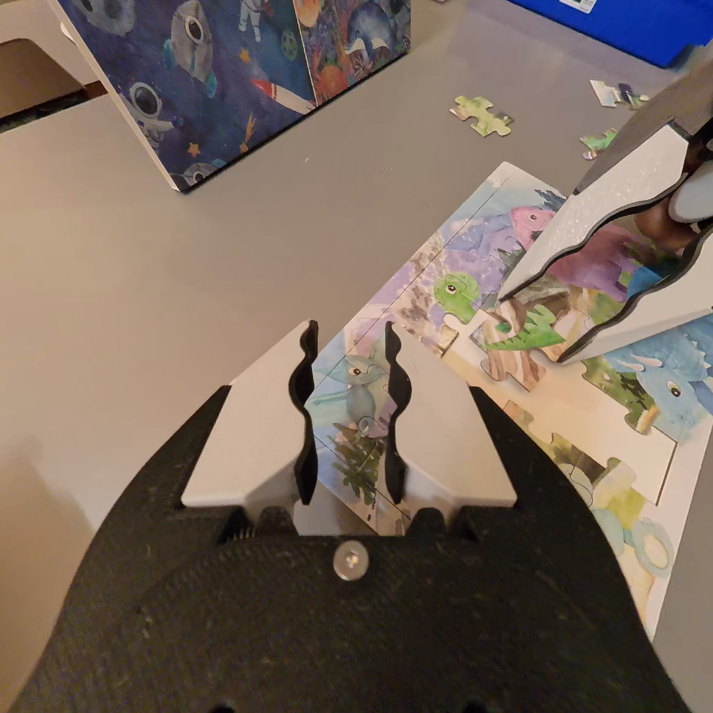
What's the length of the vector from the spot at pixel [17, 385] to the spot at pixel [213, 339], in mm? 101
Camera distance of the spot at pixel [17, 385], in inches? 6.3
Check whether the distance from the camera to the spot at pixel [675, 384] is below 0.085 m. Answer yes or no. no
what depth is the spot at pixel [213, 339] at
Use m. 0.181
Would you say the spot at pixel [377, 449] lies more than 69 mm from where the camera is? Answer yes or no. yes
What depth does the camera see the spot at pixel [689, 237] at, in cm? 17.7
